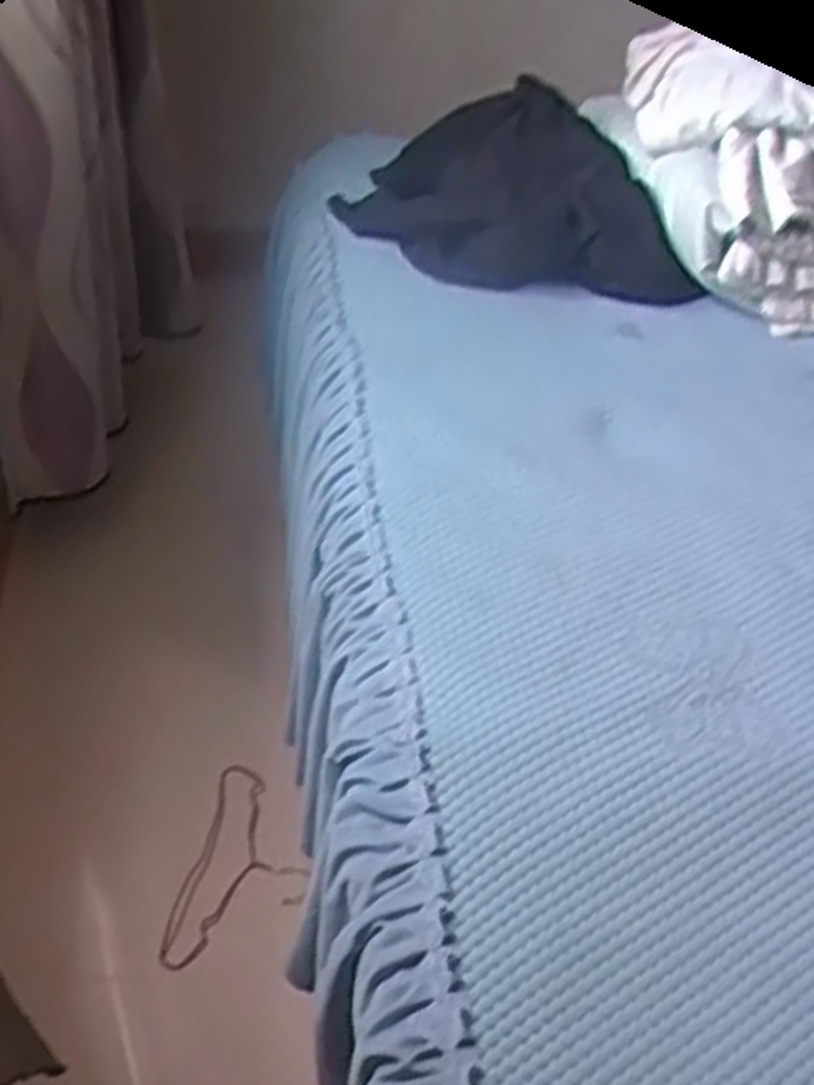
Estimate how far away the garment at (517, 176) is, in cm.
128.0
